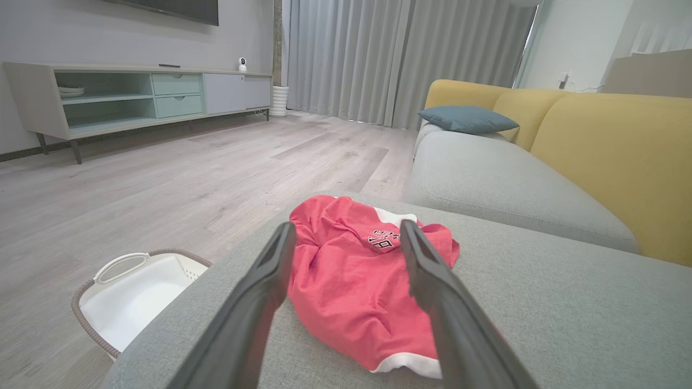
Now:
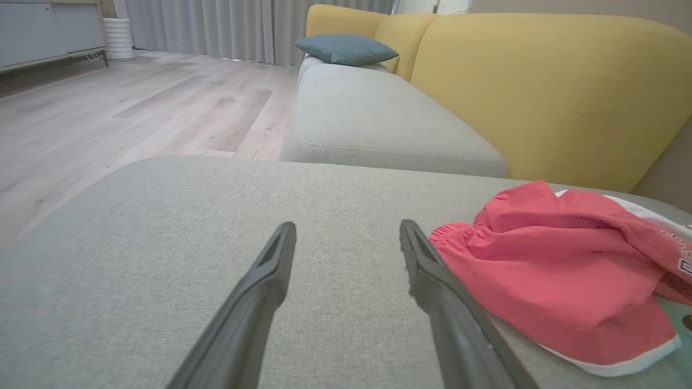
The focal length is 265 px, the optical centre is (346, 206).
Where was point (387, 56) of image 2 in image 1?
[507, 127]
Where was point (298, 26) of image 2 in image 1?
[418, 97]
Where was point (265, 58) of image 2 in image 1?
[384, 122]
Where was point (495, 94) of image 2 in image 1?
[629, 172]
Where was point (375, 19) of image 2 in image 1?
[495, 92]
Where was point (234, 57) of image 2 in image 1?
[359, 120]
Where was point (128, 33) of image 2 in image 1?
[286, 97]
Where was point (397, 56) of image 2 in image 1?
[517, 127]
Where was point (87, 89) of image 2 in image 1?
[254, 136]
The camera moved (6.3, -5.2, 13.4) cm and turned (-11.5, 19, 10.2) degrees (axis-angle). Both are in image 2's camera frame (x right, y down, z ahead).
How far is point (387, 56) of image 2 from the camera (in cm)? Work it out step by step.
Same point in image 1: (507, 127)
Lens distortion: small
Without the rotation = (507, 127) rotated by (11.5, -19, -10.2) degrees = (393, 59)
Shift in x = 393 - 387 = 6 px, too small to triangulate
Depth by eye: about 161.1 cm
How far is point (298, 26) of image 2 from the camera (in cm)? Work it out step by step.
Same point in image 1: (418, 97)
Lens distortion: small
Without the rotation = (418, 97) rotated by (11.5, -19, -10.2) degrees = (304, 27)
Shift in x = 304 - 298 = 6 px, too small to triangulate
Depth by eye: about 311.2 cm
